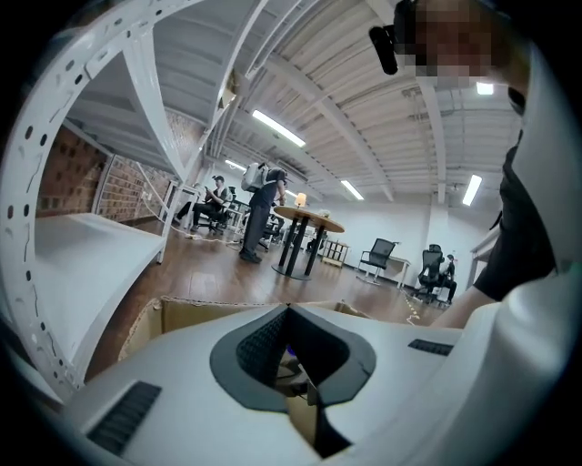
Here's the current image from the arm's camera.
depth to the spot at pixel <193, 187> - 2.38 m
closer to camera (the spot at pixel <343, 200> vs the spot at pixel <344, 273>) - the spot at pixel <344, 273>
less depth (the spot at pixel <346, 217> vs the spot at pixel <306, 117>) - the spot at pixel <306, 117>
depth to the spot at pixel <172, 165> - 0.39 m
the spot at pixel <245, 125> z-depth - 2.79 m
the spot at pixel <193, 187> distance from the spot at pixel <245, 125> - 1.97 m
